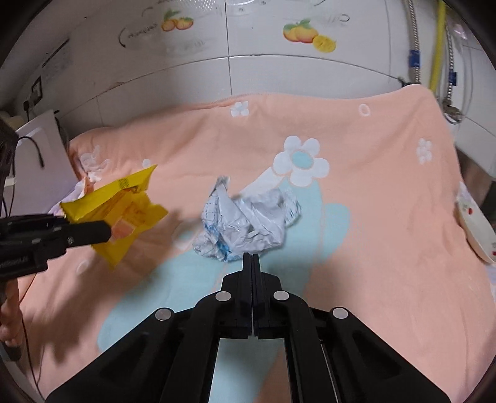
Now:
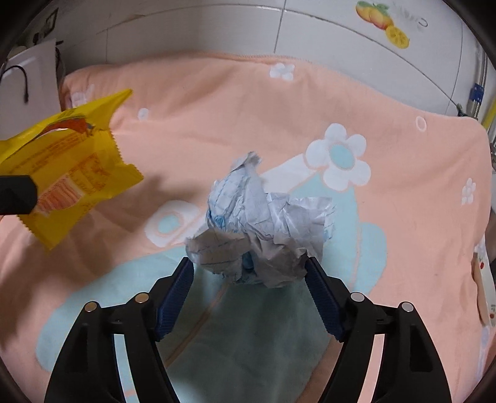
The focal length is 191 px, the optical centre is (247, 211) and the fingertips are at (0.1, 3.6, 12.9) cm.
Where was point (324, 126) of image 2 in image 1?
[282, 140]
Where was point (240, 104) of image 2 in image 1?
[216, 142]
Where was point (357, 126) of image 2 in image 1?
[308, 133]
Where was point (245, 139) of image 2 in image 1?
[225, 168]
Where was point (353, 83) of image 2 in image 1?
[297, 99]
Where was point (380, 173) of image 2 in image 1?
[337, 163]
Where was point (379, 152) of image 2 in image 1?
[332, 146]
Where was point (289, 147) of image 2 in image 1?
[259, 165]
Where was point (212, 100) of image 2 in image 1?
[196, 144]
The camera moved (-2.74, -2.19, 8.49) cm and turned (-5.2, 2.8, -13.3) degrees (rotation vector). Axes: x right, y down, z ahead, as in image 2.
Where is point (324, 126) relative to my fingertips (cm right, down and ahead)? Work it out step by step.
Match in image 1: (282, 140)
Lens distortion: too large to triangulate
Depth ≈ 22.3 cm
Right of the camera ≈ 10.4 cm
Down from the camera ≈ -11.4 cm
From the fingertips = (right, down, depth) − fingertips = (10.4, -11.4, 22.3) − (0.1, 3.6, 12.9) = (10.3, -15.0, 9.4) cm
Between the fingers? no
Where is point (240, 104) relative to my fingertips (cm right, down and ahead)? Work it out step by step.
Match in image 1: (216, 142)
Lens distortion: too large to triangulate
Depth ≈ 22.2 cm
Right of the camera ≈ -0.9 cm
Down from the camera ≈ -13.9 cm
From the fingertips = (right, down, depth) − fingertips = (-0.9, -13.9, 22.2) − (0.1, 3.6, 12.9) = (-1.0, -17.5, 9.3) cm
Between the fingers? no
